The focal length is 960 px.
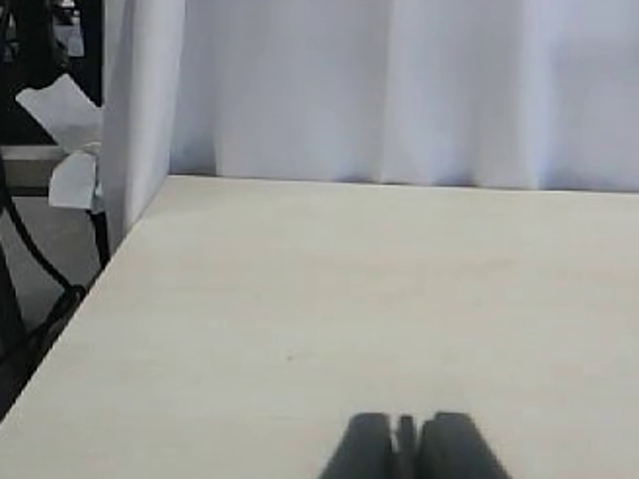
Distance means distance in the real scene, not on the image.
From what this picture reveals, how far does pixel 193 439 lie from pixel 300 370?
0.070m

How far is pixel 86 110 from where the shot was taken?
0.843 metres

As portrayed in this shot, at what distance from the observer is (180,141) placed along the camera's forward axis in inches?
28.79

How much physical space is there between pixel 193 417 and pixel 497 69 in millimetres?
332

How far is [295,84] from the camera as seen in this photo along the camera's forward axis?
695 millimetres

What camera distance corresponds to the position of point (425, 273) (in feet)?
1.932

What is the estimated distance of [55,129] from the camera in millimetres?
844

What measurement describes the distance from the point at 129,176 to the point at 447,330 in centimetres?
28.6

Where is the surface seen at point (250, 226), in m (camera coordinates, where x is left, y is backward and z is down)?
(0.046, -0.661, -0.008)

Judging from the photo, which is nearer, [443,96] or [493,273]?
[493,273]

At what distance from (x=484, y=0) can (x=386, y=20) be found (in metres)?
0.067

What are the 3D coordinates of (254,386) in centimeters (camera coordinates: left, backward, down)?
(3.3, -49.5, 7.5)

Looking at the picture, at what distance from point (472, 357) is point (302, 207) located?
0.724 ft

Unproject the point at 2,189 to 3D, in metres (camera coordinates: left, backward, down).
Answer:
(0.268, -0.863, -0.042)

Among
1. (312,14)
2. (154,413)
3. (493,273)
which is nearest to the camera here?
(154,413)

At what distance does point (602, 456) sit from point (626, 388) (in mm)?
57

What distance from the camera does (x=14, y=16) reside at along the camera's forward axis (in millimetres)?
870

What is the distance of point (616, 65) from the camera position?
2.125 ft

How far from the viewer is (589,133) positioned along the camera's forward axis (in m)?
0.674

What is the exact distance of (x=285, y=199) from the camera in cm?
69.7

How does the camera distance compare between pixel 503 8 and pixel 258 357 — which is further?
pixel 503 8

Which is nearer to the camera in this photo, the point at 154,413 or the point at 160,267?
the point at 154,413

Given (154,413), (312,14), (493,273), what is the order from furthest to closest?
(312,14) → (493,273) → (154,413)
